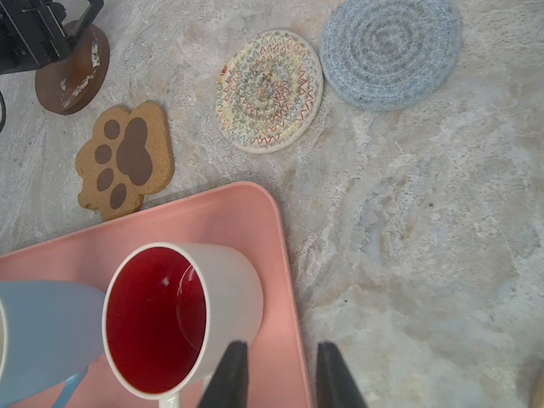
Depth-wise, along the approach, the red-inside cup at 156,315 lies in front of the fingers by 134 mm.
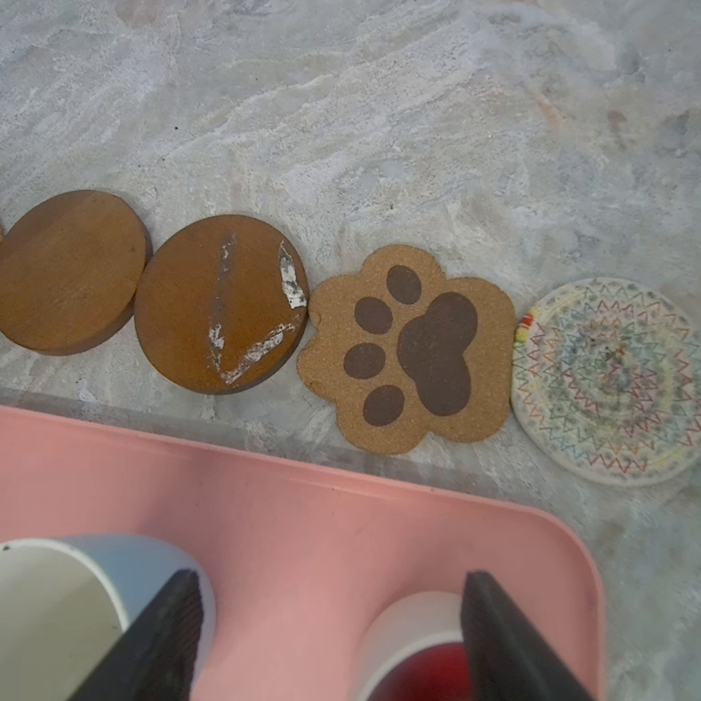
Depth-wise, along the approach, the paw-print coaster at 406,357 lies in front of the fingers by 171 mm.
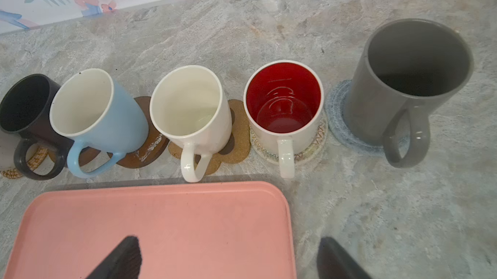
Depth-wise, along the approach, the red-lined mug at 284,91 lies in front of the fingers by 228 mm.
